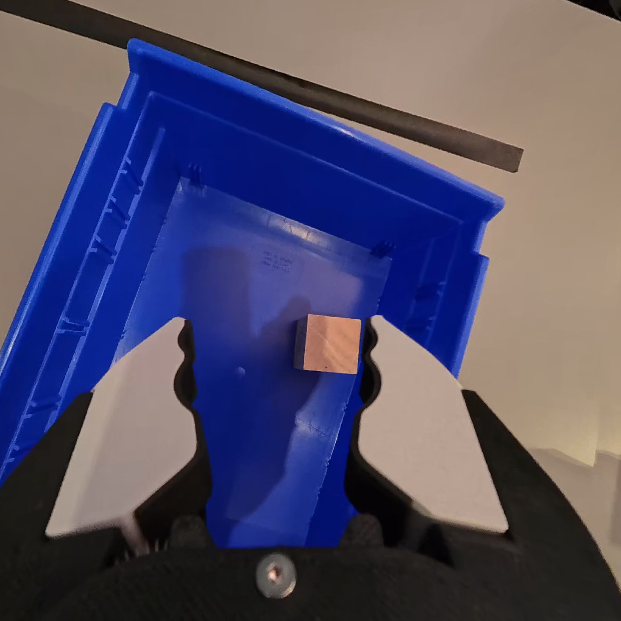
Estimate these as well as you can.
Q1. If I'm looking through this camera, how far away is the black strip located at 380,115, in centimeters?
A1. 31.6 cm.

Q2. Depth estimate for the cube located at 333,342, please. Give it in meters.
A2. 0.238 m.

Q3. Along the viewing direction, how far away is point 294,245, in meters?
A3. 0.281 m.

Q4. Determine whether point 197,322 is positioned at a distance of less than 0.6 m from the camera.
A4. Yes.

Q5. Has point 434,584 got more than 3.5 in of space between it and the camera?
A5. No.

